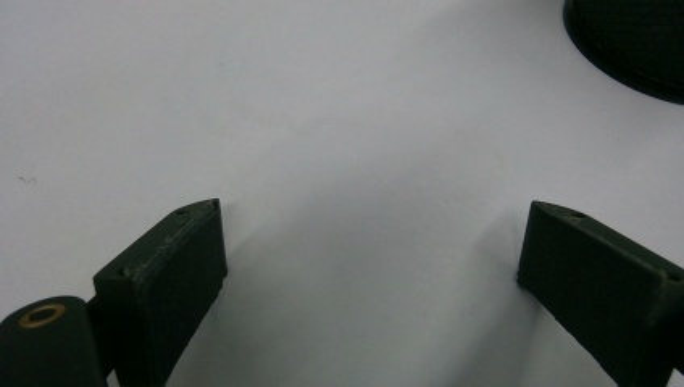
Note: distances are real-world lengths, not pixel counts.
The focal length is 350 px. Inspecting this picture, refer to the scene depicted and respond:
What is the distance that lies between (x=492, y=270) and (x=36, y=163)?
0.156 metres

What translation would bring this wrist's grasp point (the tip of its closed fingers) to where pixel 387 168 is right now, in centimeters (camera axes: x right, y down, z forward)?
(0.6, -1.5, 0.7)

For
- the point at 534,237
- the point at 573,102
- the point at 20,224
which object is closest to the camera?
the point at 534,237

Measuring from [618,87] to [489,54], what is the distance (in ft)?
0.167

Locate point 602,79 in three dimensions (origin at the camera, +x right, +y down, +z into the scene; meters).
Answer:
(0.105, -0.045, 0.139)

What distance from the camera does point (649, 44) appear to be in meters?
0.128

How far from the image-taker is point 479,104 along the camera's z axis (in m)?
0.133

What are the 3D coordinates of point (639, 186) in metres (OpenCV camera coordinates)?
(0.100, -0.002, 0.116)

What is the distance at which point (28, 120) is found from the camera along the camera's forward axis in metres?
0.130

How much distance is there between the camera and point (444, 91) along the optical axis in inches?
5.36

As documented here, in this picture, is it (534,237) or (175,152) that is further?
(175,152)

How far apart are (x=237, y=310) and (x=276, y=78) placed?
0.089m

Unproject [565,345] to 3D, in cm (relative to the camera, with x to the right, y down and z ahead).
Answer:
(5.8, 4.0, 9.0)

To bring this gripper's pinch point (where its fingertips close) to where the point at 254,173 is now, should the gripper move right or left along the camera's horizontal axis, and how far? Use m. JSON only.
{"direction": "left", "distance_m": 0.040}

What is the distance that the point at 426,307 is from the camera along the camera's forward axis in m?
0.098

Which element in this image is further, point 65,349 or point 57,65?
point 57,65

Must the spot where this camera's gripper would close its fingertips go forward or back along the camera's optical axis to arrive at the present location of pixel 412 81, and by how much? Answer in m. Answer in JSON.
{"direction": "forward", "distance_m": 0.026}

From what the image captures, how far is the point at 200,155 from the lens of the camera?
123 millimetres

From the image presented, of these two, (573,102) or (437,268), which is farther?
(573,102)

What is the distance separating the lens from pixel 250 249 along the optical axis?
107 millimetres

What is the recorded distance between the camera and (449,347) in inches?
3.69

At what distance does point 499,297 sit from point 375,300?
0.036 metres

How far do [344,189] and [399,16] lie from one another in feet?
0.302

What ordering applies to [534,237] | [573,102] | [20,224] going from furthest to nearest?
1. [573,102]
2. [20,224]
3. [534,237]

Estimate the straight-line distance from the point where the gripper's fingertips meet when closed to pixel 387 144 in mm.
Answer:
27

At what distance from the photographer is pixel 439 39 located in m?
0.150

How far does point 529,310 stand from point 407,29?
0.121 metres
